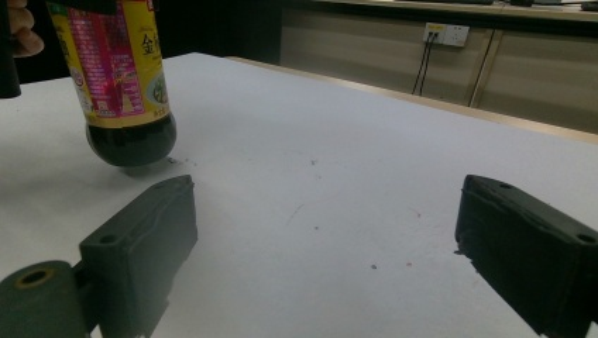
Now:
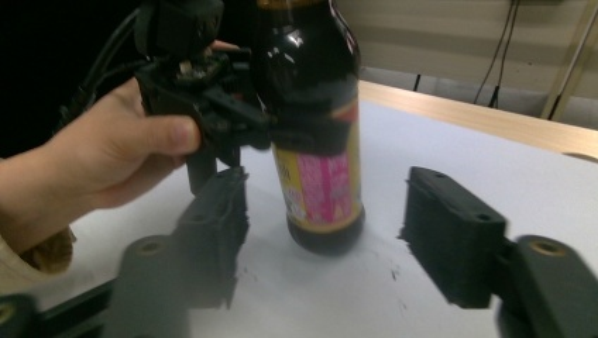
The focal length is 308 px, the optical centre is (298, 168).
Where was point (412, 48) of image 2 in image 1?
[348, 77]
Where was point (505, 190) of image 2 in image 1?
[403, 125]
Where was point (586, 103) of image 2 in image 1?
hidden
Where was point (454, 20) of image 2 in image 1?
[383, 55]
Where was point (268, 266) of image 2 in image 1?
[208, 159]
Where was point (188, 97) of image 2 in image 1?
out of view
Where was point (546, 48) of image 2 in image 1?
[452, 85]
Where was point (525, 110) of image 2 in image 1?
hidden
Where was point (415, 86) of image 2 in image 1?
hidden
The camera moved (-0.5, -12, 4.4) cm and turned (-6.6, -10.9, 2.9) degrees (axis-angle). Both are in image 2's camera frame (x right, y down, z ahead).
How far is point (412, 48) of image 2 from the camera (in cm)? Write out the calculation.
Same point in image 1: (348, 77)
Lens distortion: small
Corrected for the turn = (348, 77) rotated by (6.6, 10.9, -2.9) degrees = (408, 27)
Disparity in y = 27 − 48 = -21 px
Pixels from centre = 27 − 168 = -141 px
Depth = (focal length × move down − pixels from centre × move ahead) ÷ disparity = (308 × (-12) − (-141) × 4.4) ÷ (-21) = (-3696 − (-620.4)) ÷ (-21) = -3075.6 ÷ (-21) = 146.5 cm
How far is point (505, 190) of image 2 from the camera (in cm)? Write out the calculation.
Same point in image 1: (403, 125)
Lens distortion: small
Corrected for the turn = (403, 125) rotated by (6.6, 10.9, -2.9) degrees = (474, 75)
Disparity in y = 75 − 190 = -115 px
Pixels from centre = 75 − 168 = -93 px
Depth = (focal length × move down − pixels from centre × move ahead) ÷ disparity = (308 × (-12) − (-93) × 4.4) ÷ (-115) = (-3696 − (-409.2)) ÷ (-115) = -3286.8 ÷ (-115) = 28.6 cm
